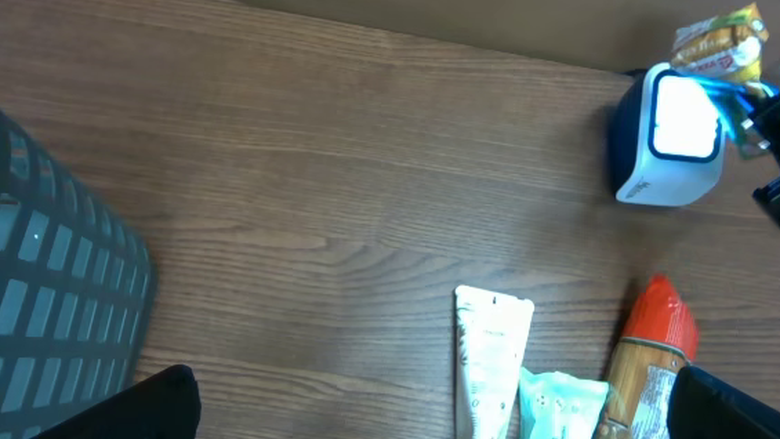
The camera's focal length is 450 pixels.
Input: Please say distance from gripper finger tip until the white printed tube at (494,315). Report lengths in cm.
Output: 33 centimeters.
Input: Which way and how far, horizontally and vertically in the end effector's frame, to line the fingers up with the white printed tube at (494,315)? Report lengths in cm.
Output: 6 centimeters to the right; 18 centimeters down.
